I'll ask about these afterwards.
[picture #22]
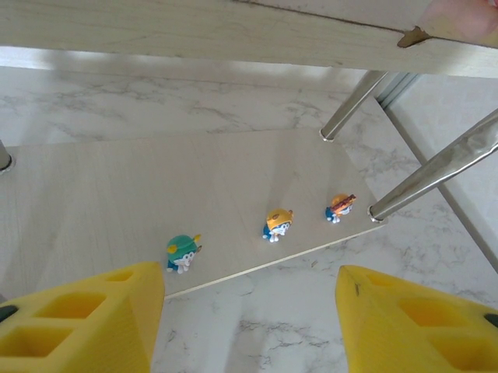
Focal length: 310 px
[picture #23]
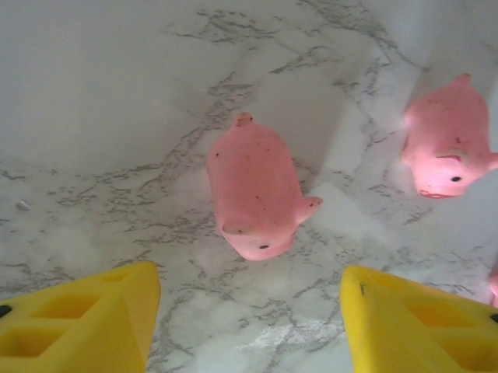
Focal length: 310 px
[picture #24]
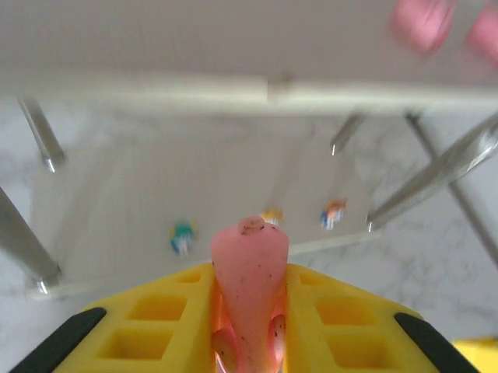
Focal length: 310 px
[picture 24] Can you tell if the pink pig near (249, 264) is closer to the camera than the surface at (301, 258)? Yes
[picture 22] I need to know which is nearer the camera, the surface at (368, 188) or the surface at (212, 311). The surface at (212, 311)
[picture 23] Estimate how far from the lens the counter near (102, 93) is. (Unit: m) 0.107 meters
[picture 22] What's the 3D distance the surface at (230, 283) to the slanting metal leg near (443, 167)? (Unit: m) 0.302 meters
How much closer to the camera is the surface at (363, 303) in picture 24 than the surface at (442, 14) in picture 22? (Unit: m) 0.058 meters
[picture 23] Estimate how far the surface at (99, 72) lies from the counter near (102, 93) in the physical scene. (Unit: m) 0.008 meters
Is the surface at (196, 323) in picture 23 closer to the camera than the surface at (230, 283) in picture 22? Yes
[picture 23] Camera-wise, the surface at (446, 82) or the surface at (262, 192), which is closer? The surface at (262, 192)
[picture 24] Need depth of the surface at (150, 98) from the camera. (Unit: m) 0.140 meters
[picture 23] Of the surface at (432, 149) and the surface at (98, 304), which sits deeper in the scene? The surface at (432, 149)
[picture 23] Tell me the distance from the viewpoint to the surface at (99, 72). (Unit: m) 0.107 meters
